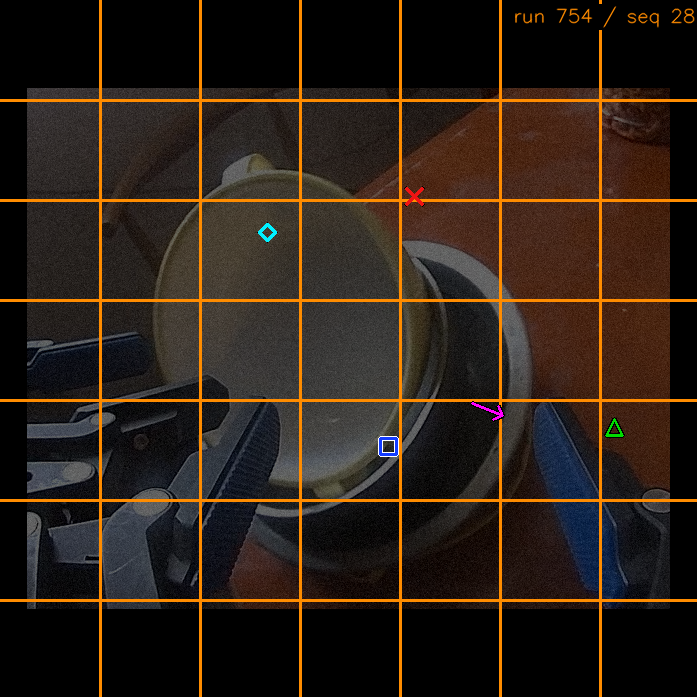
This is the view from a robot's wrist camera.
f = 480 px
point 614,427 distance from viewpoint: 21.5 cm.
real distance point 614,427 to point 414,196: 25.1 cm.
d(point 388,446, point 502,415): 4.1 cm.
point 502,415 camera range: 16.0 cm.
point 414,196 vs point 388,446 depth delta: 22.9 cm.
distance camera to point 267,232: 18.9 cm.
